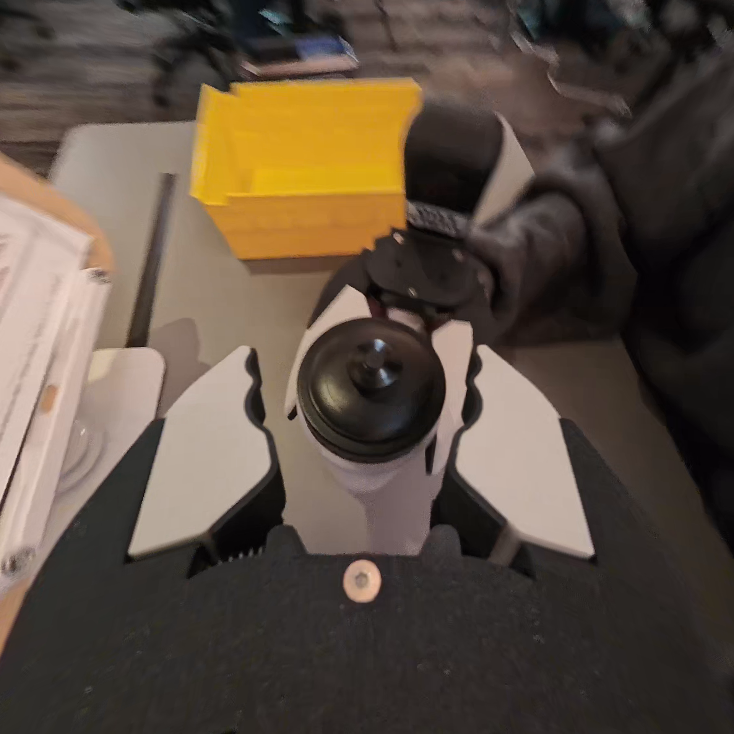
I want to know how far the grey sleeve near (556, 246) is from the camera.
315 millimeters from the camera.
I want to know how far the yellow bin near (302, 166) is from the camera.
492 millimeters from the camera.
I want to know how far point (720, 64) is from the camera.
293 millimeters from the camera.
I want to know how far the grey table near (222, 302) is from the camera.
387 millimeters from the camera.
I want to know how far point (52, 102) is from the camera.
1622 millimeters from the camera.
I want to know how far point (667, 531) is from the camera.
299 millimeters from the camera.
